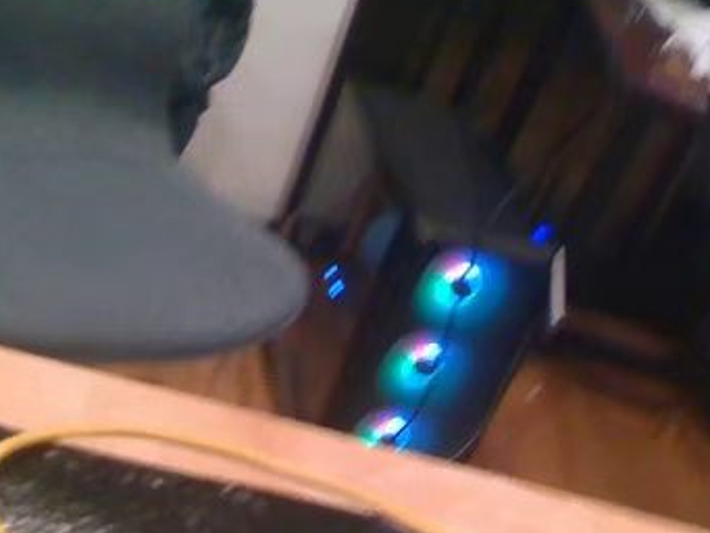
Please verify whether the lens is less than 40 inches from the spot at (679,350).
No.
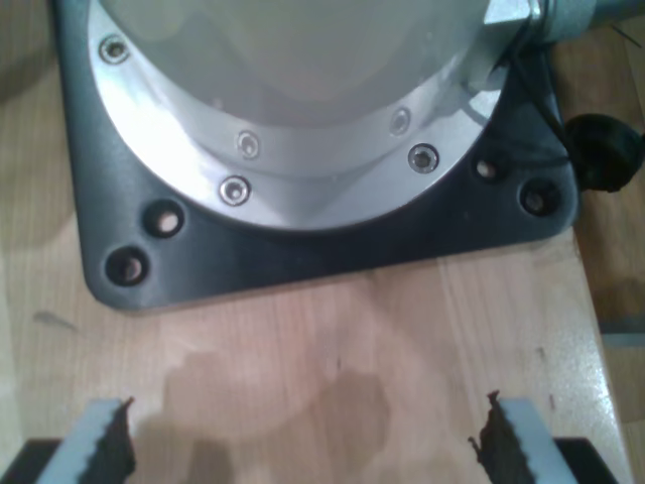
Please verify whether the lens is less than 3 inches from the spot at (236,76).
No.
